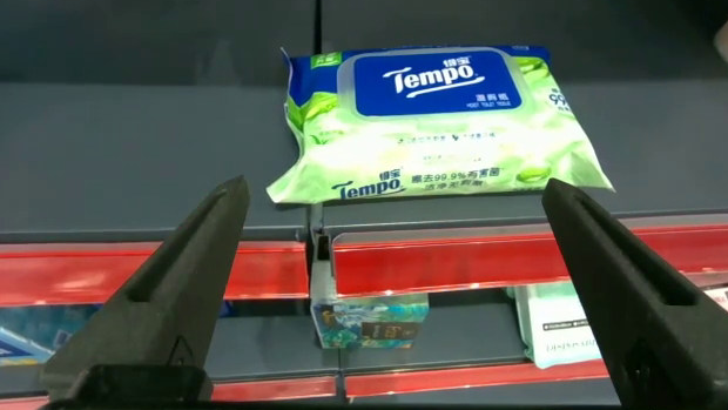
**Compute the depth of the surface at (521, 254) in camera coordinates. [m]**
0.240 m

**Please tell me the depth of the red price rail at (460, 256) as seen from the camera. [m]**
0.238 m

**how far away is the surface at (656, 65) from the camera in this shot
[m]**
0.329 m

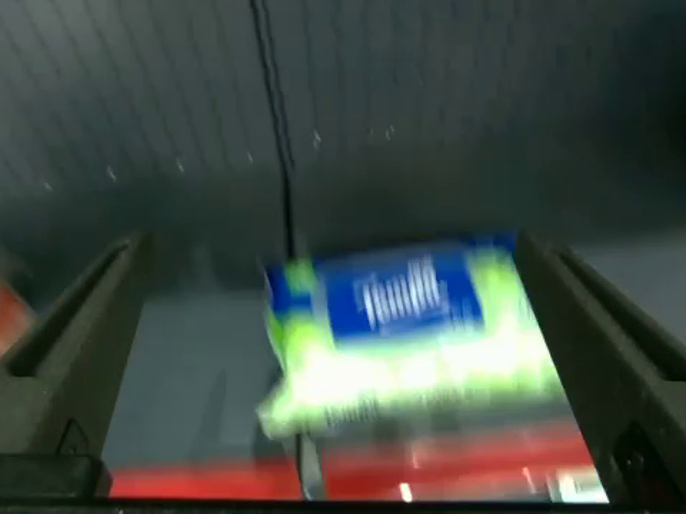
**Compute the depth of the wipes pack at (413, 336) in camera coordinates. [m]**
0.302 m

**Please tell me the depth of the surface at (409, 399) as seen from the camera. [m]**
0.296 m

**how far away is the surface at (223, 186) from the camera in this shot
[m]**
0.468 m

